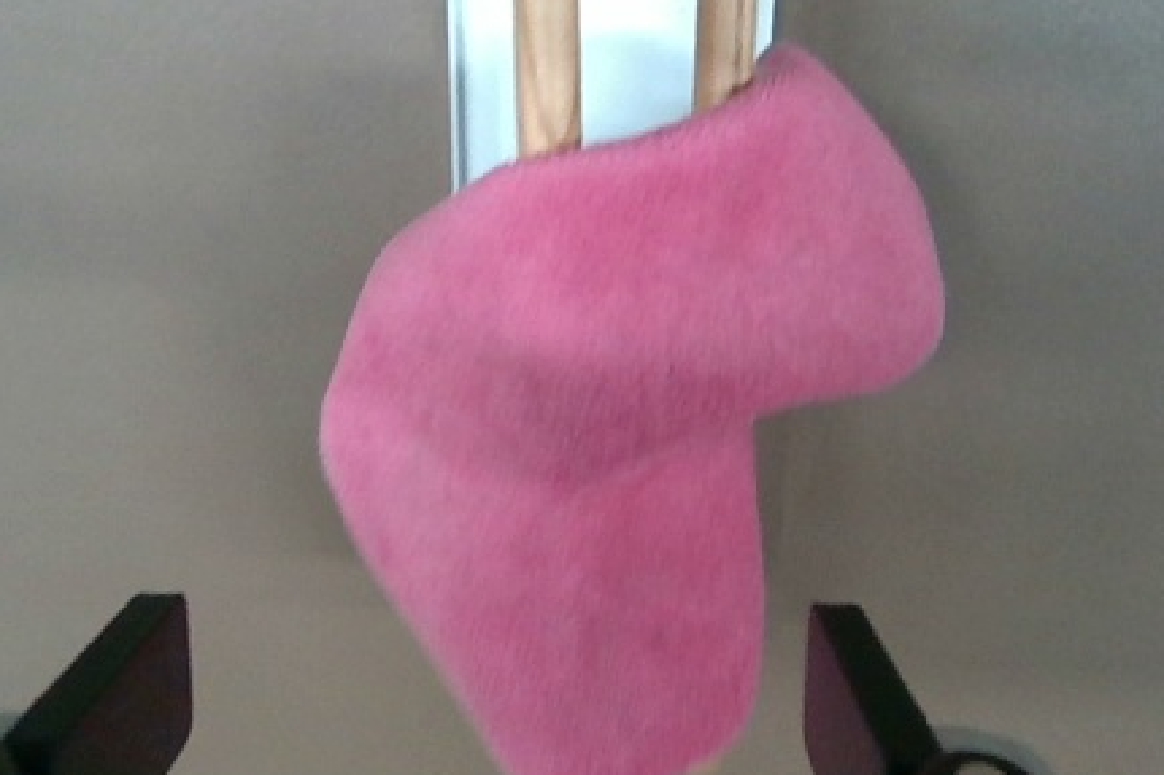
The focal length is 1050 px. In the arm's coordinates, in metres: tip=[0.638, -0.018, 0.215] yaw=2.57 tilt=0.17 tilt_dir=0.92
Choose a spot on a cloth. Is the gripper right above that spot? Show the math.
Cloth: at (641, 417)
Going straight down, the gripper lands at: (528, 435)
Error right in the picture ≈ 0.027 m
Error up in the picture ≈ 0.004 m
Picture right, in the arm's axes = (cos(yaw), sin(yaw)) = (cos(2.57), sin(2.57)) = (-0.841, 0.541)
Picture up, in the arm's axes = (-sin(yaw), cos(yaw)) = (-0.541, -0.841)
Move = error right * picture right + error up * picture up = 0.027 * (-0.841, 0.541) + 0.004 * (-0.541, -0.841) = (-0.025, 0.011) m
Goal = tip + move = (0.638, -0.018) + (-0.025, 0.011) = (0.613, -0.007) m
Distance to move = sqrt((-0.025)^2 + 0.011^2) = 0.027 m
Lined up (within 0.02 m)? 0.027 >= 0.02, so no
